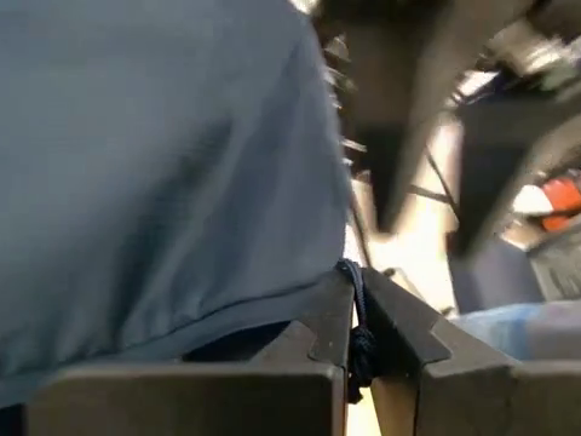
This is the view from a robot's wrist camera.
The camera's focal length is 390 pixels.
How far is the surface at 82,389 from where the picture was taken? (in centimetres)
~3.5 centimetres
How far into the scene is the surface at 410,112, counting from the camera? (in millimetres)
~107 millimetres
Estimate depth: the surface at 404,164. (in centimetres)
~11.0 centimetres
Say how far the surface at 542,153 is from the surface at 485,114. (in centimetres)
~2.9 centimetres
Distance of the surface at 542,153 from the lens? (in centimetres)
~13.7 centimetres
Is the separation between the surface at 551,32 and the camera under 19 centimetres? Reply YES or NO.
YES
